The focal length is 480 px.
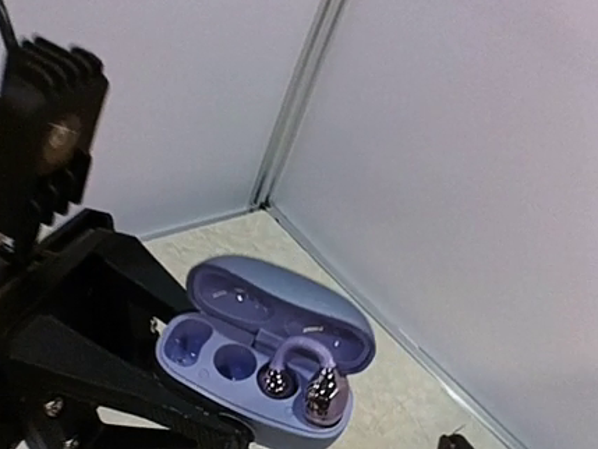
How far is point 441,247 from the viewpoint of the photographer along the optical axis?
678mm

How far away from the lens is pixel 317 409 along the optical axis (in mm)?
129

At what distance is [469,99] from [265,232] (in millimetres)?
416

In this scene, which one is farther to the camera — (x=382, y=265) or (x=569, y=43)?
(x=382, y=265)

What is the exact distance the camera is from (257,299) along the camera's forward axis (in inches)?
5.65

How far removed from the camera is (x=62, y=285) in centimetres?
15.0

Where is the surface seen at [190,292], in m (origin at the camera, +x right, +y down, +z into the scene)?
(-0.034, 0.021, 0.147)

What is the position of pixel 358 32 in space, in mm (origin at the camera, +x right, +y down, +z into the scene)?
(91, -300, 699)

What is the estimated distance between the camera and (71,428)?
0.467 ft

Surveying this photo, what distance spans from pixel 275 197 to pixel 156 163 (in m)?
0.282

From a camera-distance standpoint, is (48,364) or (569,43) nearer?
(48,364)

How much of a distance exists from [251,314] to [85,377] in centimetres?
5.5

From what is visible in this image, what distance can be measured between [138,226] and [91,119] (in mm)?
661

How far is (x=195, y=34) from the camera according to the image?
0.593 metres

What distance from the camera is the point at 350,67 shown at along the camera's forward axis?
72.5 cm

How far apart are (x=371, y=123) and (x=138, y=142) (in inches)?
13.84

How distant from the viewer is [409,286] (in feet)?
2.410

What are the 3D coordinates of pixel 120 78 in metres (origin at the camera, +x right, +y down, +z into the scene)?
(-0.230, -0.184, 0.561)

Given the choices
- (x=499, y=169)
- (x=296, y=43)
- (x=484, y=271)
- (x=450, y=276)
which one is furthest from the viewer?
(x=296, y=43)

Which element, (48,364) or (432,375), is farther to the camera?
(432,375)

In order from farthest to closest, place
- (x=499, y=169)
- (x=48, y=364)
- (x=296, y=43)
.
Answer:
(x=296, y=43) → (x=499, y=169) → (x=48, y=364)

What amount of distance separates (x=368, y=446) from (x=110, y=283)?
0.500 metres

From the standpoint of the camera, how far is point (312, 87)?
789mm
